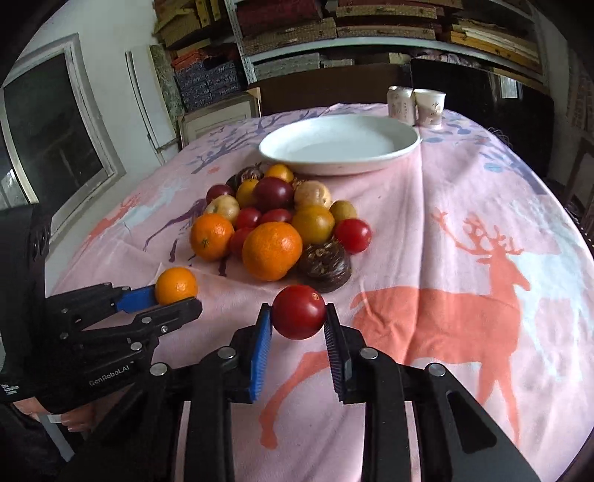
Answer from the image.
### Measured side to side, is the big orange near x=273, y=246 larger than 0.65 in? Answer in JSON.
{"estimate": true}

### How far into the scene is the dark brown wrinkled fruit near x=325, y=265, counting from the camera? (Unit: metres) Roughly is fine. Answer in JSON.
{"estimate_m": 0.16}

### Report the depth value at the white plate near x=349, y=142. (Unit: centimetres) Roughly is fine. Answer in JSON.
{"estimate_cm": 35}

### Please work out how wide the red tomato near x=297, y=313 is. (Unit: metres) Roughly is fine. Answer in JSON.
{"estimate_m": 0.03}

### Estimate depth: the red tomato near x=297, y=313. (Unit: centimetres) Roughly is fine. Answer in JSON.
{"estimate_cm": 11}

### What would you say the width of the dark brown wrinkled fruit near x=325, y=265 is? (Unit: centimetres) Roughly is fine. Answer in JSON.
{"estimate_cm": 4}

